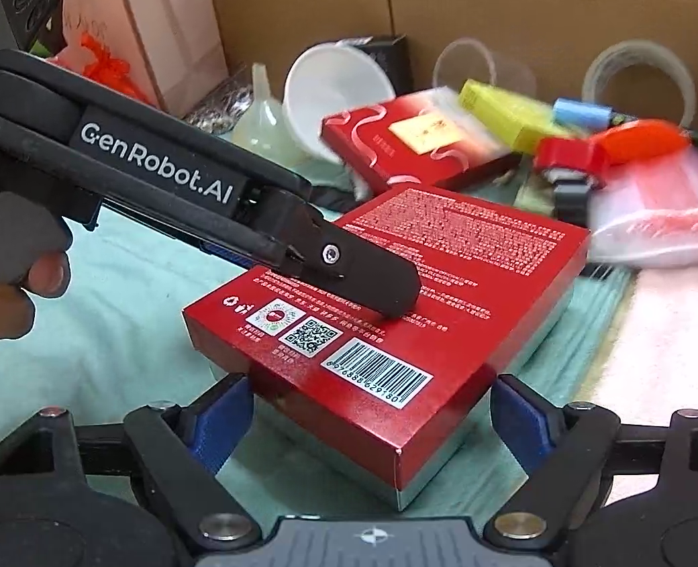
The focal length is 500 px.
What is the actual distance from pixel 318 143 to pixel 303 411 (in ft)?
1.081

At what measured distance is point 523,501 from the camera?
2.53 inches

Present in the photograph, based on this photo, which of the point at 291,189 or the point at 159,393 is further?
the point at 159,393

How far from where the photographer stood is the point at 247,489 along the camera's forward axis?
0.556 ft

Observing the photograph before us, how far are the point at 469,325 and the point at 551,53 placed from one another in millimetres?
360

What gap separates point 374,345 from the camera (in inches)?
5.36

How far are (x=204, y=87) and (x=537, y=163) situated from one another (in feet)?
1.620

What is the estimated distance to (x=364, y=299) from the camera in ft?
0.433

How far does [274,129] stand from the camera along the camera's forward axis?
0.459 m

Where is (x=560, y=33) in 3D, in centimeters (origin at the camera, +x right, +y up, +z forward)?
(18.4, 21.9, 37.3)

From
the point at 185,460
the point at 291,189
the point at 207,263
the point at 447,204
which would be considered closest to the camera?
the point at 185,460

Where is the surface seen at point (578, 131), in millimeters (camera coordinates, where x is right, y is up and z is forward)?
(166, 110, 325)

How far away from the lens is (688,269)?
9.20 inches

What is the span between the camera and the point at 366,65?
44.6 cm

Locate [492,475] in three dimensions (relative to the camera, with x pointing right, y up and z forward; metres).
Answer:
(0.048, -0.065, 0.157)

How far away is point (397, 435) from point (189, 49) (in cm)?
58.8

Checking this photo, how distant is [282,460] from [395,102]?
1.045ft

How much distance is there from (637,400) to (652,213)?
0.118 metres

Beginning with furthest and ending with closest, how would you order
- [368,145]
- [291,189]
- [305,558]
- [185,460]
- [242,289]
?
[368,145] > [242,289] > [291,189] > [185,460] > [305,558]

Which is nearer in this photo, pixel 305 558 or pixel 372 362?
pixel 305 558

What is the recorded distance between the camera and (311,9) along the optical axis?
0.518 m

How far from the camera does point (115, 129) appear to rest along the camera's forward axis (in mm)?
94

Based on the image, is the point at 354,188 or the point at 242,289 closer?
the point at 242,289
